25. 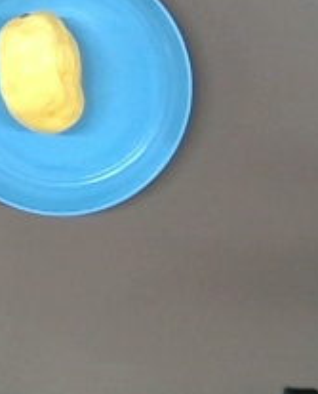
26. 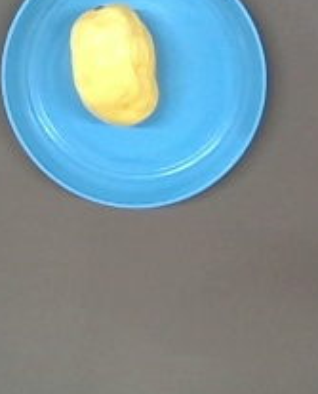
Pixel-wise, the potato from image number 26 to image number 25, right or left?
Left
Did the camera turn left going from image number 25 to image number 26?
Yes
